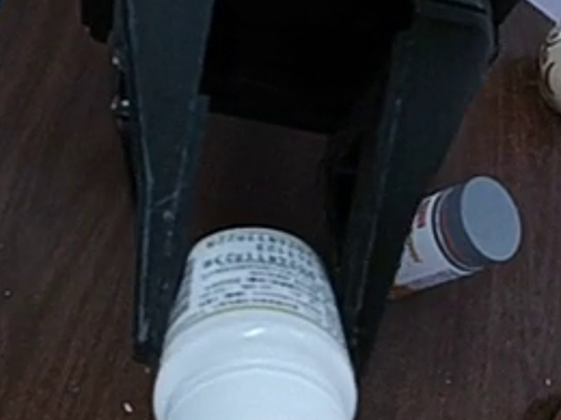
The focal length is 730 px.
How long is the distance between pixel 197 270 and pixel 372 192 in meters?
0.036

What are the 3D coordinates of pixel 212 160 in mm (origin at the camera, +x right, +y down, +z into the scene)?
(-42, -31, 454)

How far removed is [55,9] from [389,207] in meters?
0.350

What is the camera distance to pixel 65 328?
373mm

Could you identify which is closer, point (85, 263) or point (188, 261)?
point (188, 261)

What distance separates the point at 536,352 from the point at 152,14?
512 millimetres

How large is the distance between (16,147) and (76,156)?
3.6 cm

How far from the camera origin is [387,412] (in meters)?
0.466

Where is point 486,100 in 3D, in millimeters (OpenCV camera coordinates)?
(183, -95, 627)

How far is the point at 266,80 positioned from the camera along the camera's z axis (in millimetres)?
172

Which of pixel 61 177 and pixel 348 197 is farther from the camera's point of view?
pixel 61 177

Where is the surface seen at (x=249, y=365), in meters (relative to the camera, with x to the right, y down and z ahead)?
(-0.005, 0.023, 0.106)

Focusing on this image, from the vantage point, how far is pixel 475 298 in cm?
54.1

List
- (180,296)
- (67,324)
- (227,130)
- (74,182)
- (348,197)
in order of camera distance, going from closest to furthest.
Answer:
(180,296), (348,197), (67,324), (74,182), (227,130)

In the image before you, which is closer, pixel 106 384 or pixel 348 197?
pixel 348 197

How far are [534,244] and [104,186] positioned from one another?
0.372m

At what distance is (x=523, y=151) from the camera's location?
0.631 m

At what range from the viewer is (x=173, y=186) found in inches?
5.17

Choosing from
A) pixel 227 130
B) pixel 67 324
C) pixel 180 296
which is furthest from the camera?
pixel 227 130

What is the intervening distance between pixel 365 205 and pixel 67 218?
11.24 inches

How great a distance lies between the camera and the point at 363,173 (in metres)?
0.142

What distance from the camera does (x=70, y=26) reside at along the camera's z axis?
42.6cm

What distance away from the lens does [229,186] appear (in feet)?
1.496
